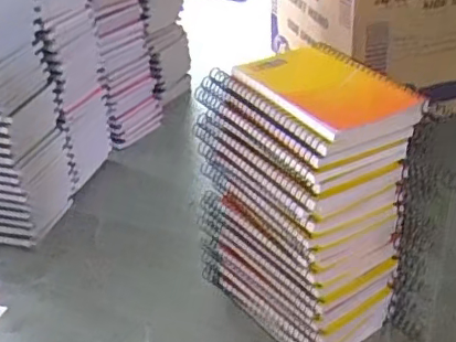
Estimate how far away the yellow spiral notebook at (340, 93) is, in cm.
43.3
